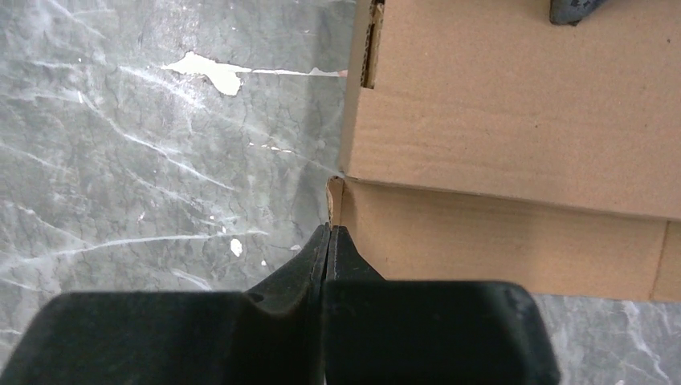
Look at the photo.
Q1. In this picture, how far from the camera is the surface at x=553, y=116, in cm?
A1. Approximately 12.4 centimeters.

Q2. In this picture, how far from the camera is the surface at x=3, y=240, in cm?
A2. Approximately 16.1 centimeters.

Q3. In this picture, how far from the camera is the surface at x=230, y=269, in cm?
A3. Approximately 17.1 centimeters.

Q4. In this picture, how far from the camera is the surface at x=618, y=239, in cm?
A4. Approximately 17.3 centimeters.

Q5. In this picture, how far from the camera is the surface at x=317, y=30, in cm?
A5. Approximately 16.2 centimeters.

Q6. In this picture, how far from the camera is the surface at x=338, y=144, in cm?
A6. Approximately 16.8 centimeters.

